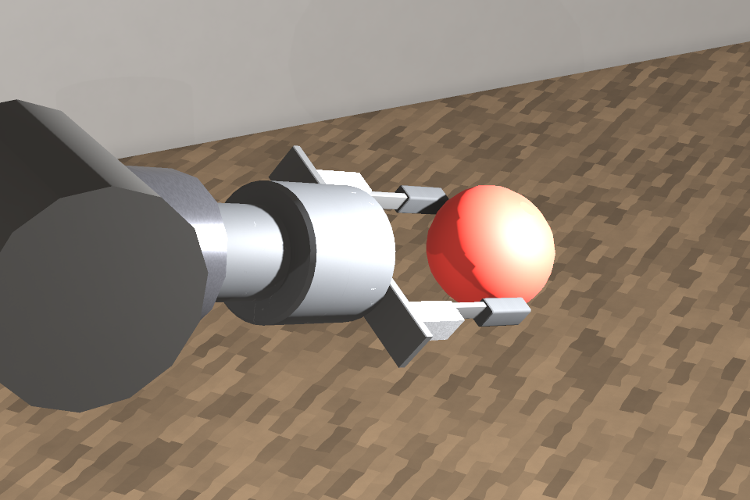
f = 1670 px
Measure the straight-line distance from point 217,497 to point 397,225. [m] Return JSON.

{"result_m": 0.93}

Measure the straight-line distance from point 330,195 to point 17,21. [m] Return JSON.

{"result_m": 2.50}

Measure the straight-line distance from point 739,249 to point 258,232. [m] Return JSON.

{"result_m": 2.40}

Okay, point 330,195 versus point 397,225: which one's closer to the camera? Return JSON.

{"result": "point 330,195"}

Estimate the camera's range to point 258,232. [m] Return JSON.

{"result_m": 0.77}

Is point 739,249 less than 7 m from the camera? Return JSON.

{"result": true}

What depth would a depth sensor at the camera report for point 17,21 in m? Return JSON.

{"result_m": 3.19}

